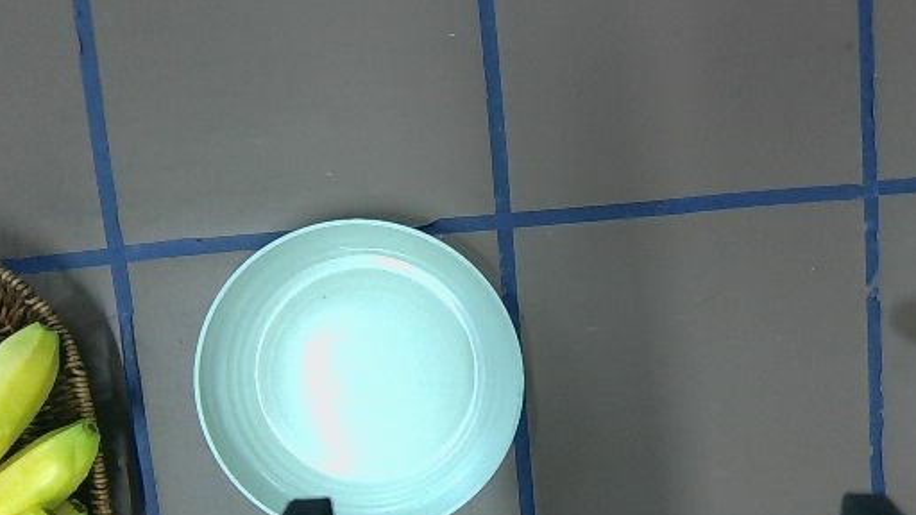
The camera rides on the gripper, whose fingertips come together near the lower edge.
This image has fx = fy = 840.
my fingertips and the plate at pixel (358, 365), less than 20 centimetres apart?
nope

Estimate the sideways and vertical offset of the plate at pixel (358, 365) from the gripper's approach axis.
left by 12.3 centimetres / down by 7.0 centimetres

